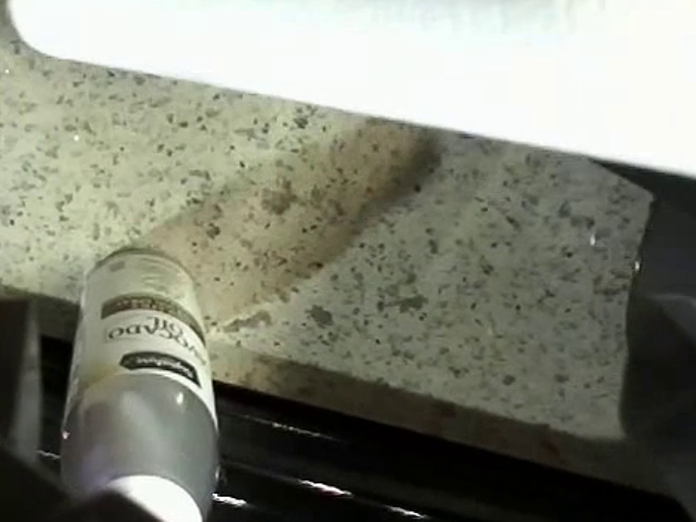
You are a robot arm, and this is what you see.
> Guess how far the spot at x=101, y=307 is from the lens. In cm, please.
41.8 cm
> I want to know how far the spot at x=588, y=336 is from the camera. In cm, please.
52.1 cm
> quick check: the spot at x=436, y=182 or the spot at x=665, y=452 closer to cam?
The spot at x=665, y=452
